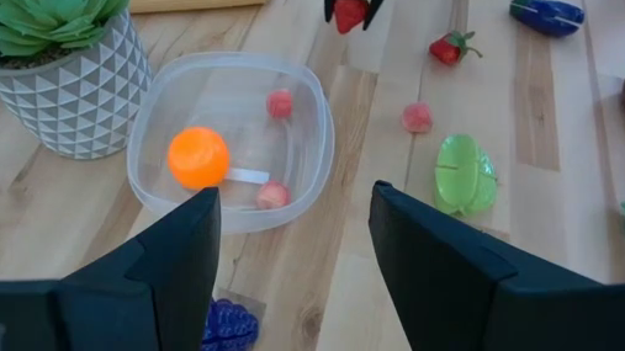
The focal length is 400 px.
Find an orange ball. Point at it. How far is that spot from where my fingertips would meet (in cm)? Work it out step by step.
Where the fingertips would meet: at (292, 203), depth ≈ 11.0 cm
Orange ball: at (199, 155), depth ≈ 33.0 cm
Forward = object depth − fingertip depth = 33.0 − 11.0 = 22.0 cm
Right of the fingertips ≈ -5.6 cm
Down from the fingertips ≈ -0.1 cm
Total distance = √(forward² + right² + down²) = √(22.0² + (-5.6)² + (-0.1)²) = 22.7 cm
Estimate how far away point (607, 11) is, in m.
0.474
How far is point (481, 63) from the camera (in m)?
0.438
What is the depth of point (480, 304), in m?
0.060
